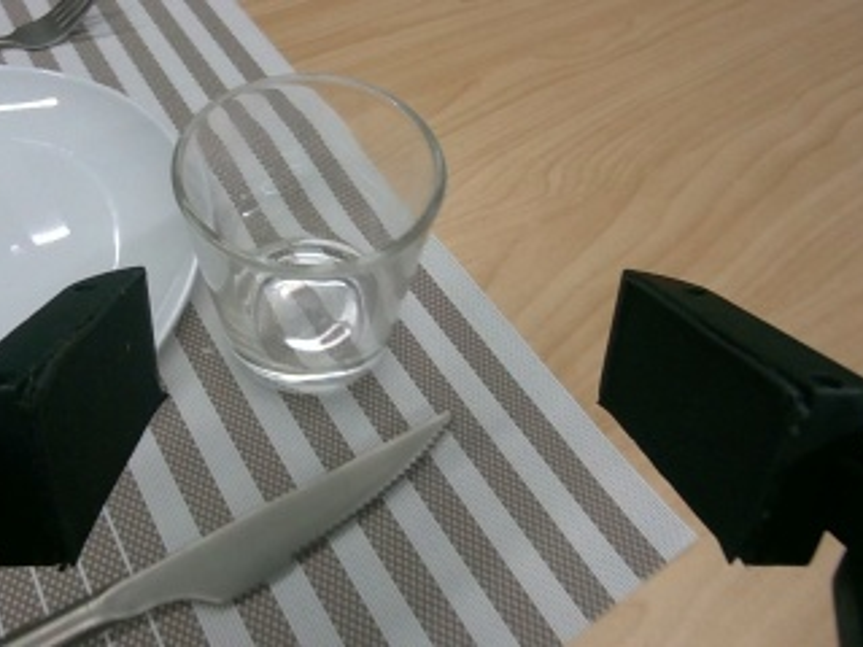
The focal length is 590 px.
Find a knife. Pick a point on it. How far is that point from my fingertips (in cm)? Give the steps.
Where the fingertips would meet: pixel (371, 298), depth ≈ 10.8 cm
Knife: pixel (244, 553), depth ≈ 18.3 cm
Forward = object depth − fingertip depth = 18.3 − 10.8 = 7.5 cm
Right of the fingertips ≈ -3.6 cm
Down from the fingertips ≈ 7.7 cm
Distance = √(forward² + right² + down²) = √(7.5² + (-3.6)² + 7.7²) = 11.3 cm
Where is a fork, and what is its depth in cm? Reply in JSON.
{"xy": [36, 33], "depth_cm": 30.6}
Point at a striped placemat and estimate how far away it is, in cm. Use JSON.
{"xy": [521, 532], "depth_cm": 19.5}
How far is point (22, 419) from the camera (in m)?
0.07
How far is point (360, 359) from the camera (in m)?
0.20
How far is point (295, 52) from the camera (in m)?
0.32
